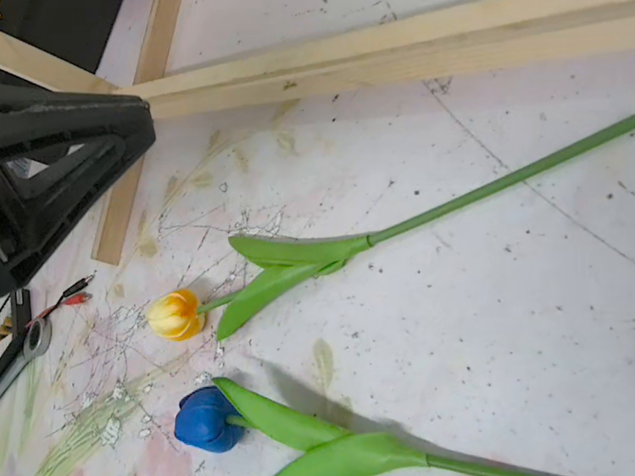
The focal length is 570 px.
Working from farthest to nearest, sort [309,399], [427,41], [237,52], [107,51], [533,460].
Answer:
[107,51]
[237,52]
[309,399]
[427,41]
[533,460]

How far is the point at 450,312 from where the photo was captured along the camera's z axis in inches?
11.24

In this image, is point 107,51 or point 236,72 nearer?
point 236,72

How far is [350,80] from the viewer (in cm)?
33.7

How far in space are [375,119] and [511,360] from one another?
14.2 centimetres

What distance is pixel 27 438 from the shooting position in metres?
0.53

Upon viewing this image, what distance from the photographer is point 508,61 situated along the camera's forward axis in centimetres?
28.2

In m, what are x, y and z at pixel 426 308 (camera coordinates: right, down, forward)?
(0.047, 0.031, 0.294)

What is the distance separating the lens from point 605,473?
0.23 meters

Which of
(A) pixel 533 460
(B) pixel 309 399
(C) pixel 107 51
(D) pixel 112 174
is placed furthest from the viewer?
(C) pixel 107 51

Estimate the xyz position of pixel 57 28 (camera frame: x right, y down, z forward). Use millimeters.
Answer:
(-281, -214, 568)

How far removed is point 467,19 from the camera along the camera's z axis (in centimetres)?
26.3

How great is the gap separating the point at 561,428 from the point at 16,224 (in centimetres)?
22.0

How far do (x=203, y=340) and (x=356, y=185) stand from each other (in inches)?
5.76

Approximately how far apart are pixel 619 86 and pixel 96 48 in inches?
20.77

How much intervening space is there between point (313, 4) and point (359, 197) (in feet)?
0.48

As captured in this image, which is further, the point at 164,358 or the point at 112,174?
the point at 164,358

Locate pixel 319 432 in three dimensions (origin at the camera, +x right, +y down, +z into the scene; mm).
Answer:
(-2, 90, 294)

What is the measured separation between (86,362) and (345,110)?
31.2 centimetres

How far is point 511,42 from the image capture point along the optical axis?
268 mm

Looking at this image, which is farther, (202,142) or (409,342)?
(202,142)

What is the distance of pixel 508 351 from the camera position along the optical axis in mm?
266

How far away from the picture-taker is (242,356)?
363 mm
